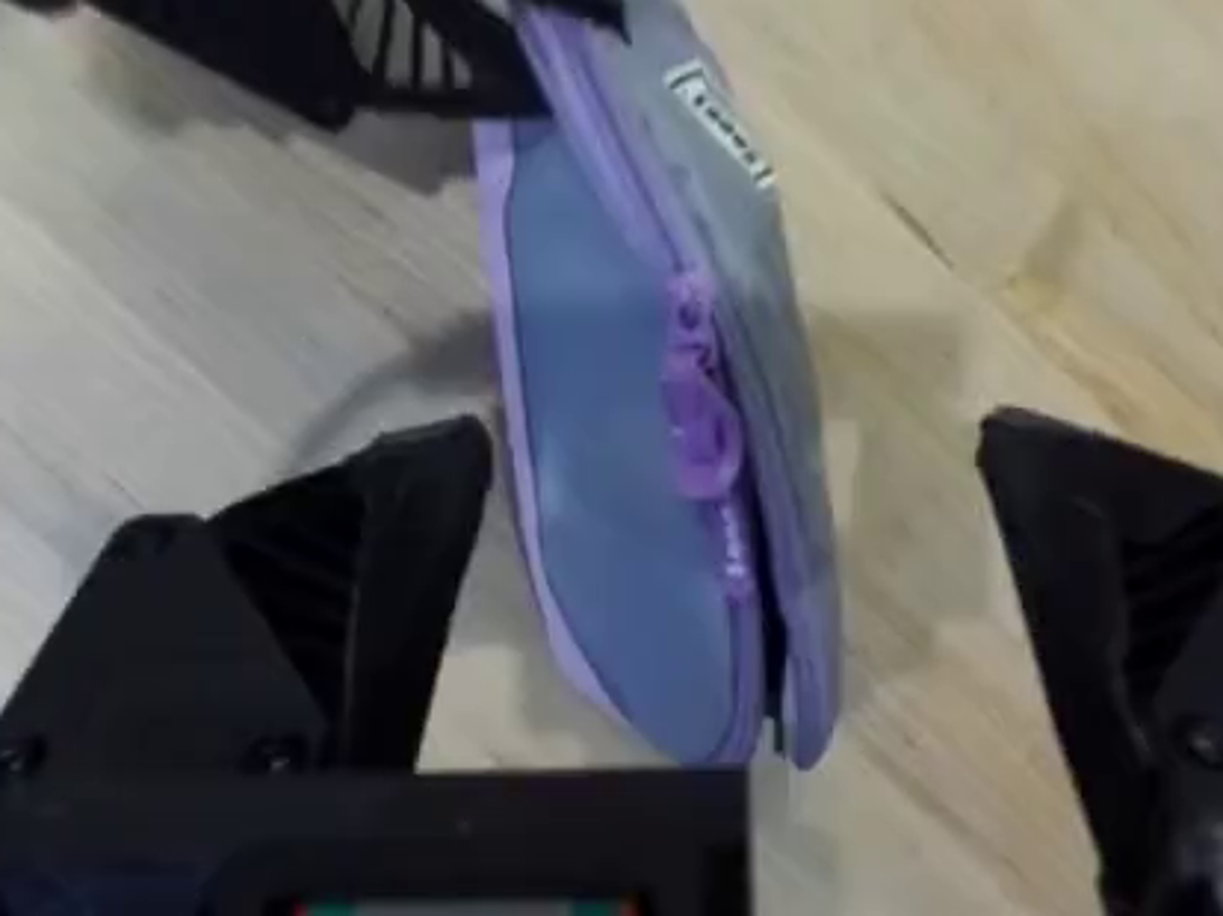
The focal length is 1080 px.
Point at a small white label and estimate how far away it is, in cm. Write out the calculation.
Pixel: (692, 87)
Edge pixels: (680, 70), (776, 179)
Size in the image = √((776 − 680)² + (179 − 70)²) = 145 px
True size ≈ 3.8 cm
Depth = focal length × true size ÷ size in the image = 1080 × 3.8 ÷ 145 = 28.3 cm
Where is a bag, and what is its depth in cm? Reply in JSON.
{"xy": [651, 335], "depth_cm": 24.9}
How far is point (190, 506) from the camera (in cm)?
31.5
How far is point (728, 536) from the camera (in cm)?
24.0
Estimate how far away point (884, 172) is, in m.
0.35
